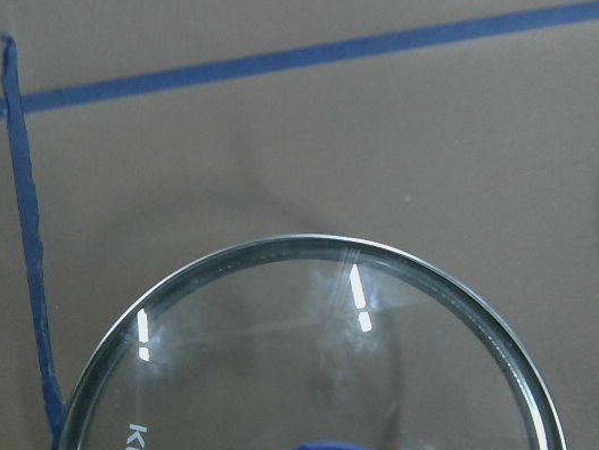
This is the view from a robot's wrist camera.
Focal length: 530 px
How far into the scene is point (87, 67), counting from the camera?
9.5 in
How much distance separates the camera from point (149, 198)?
9.4 in
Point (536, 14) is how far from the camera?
9.8 in
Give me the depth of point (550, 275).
9.5 in
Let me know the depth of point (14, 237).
9.4 in
